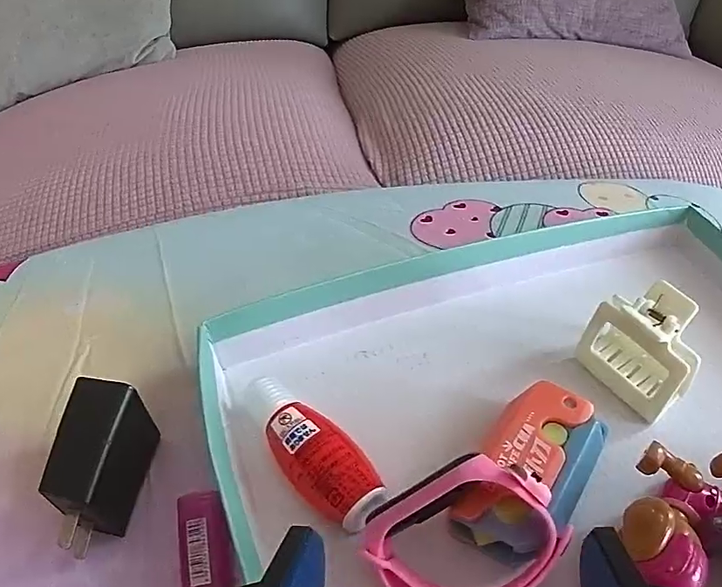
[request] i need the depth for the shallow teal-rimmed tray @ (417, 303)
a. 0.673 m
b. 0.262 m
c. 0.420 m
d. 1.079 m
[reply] b
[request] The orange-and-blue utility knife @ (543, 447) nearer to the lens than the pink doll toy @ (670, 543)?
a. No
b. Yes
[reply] a
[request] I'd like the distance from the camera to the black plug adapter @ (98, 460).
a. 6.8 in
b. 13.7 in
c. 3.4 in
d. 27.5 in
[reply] a
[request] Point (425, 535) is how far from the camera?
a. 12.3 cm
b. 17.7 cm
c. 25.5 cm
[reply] b
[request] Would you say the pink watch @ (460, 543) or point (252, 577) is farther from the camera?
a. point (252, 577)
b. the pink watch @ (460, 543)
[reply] b
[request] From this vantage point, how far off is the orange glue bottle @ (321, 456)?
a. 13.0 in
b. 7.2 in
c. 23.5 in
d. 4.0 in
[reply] b
